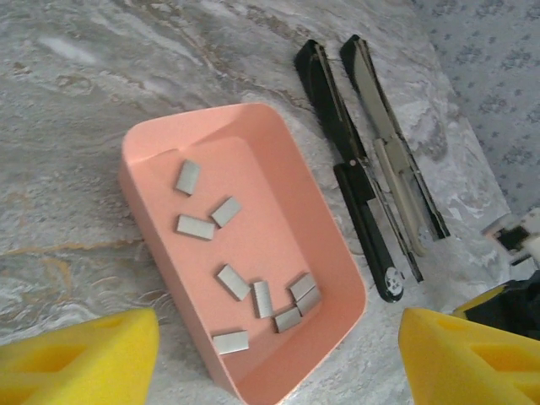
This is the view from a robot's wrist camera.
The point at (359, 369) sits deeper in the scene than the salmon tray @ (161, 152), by 2 inches.
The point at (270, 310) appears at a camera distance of 10 inches.
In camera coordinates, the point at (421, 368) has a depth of 3 inches.
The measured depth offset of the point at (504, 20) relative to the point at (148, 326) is 21 inches.
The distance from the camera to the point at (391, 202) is 16 inches.
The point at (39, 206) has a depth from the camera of 7 inches.
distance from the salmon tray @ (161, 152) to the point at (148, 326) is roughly 7 inches
